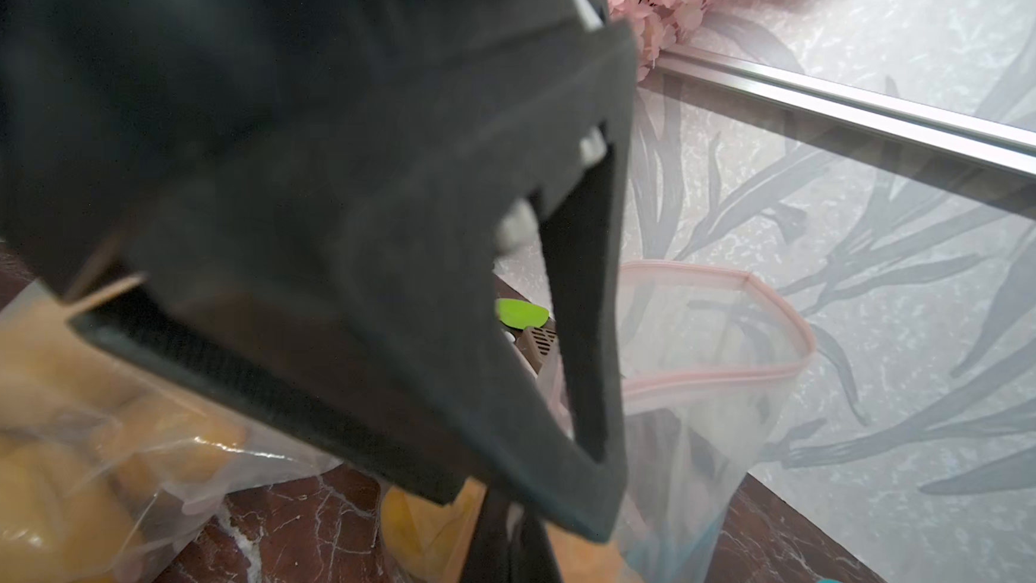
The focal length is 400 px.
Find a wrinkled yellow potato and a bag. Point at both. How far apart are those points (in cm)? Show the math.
Wrinkled yellow potato: pixel (169, 438), depth ≈ 14.8 cm
Bag: pixel (97, 463), depth ≈ 14.4 cm
Gap across the image ≈ 2.4 cm
Depth gap = 14.8 - 14.4 = 0.4 cm
Total distance = sqrt(gap across the image^2 + depth gap^2) = sqrt(2.4^2 + 0.4^2) = 2.4 cm
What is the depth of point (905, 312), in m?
0.415
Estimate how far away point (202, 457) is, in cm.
14.9
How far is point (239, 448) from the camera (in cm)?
15.0
